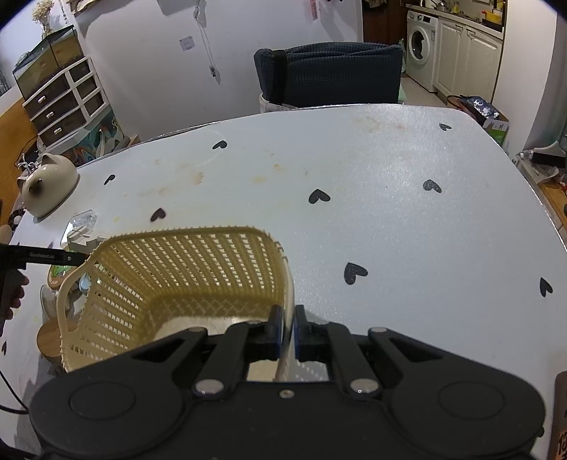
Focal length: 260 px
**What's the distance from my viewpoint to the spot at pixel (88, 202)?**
16.7 inches

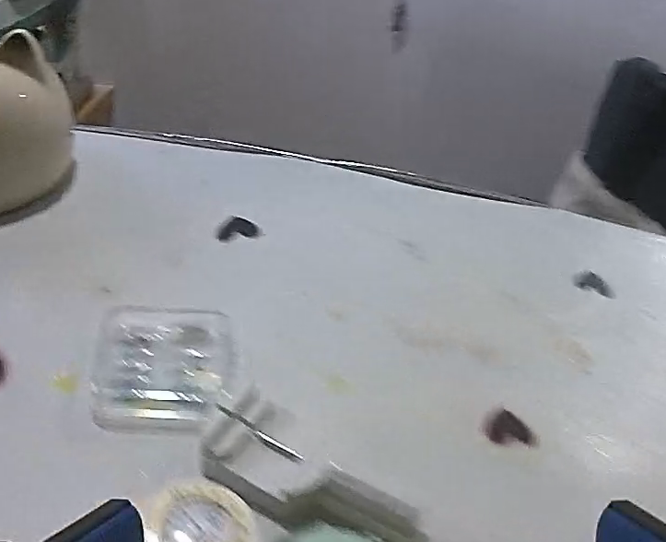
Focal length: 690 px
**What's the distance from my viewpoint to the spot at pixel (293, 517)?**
11.5 inches

